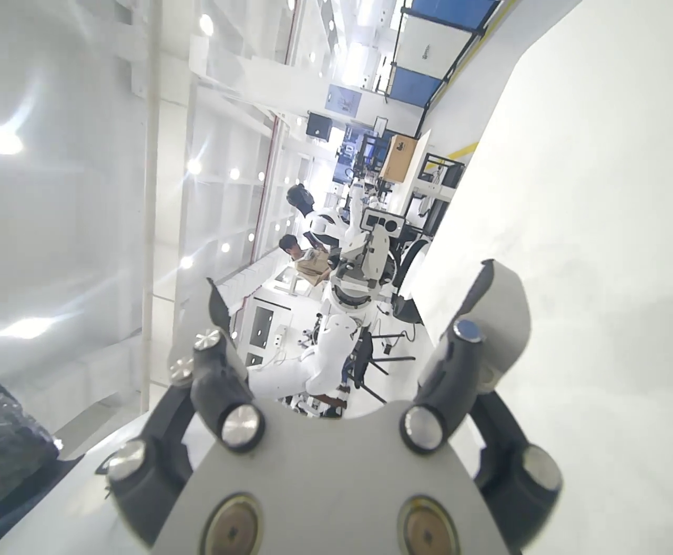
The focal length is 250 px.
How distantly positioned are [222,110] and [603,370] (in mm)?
5281

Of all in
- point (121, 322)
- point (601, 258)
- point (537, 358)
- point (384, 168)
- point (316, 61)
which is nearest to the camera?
point (601, 258)

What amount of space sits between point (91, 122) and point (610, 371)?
412.5 centimetres

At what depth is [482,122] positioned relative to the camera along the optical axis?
2.033 meters

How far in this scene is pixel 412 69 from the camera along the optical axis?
143.83 inches

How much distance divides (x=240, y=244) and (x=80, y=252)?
2.975 metres

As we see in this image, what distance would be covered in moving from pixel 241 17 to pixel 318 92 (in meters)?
1.650

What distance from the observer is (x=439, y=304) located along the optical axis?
0.500 meters

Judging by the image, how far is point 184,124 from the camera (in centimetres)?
310.2

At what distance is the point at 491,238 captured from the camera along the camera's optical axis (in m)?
0.389

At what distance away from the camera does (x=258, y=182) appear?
5.447m

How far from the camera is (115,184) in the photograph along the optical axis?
118.09 inches

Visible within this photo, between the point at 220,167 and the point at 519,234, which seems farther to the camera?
the point at 220,167

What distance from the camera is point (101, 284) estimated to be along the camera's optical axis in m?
3.208

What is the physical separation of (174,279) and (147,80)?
2684 mm

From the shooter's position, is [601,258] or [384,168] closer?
[601,258]

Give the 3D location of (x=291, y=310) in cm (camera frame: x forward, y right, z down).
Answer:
(575.7, -120.9, 110.6)

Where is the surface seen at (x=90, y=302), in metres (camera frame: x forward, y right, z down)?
(3.130, -3.404, 0.521)

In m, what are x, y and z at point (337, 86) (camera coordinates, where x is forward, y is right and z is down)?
(4.314, -0.076, -3.257)

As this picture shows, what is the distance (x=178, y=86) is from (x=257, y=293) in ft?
13.546

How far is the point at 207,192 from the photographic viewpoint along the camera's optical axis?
4286mm

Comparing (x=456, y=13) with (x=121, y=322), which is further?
(x=121, y=322)

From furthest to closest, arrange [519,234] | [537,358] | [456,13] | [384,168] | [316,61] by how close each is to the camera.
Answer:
[316,61] > [456,13] > [384,168] > [519,234] > [537,358]
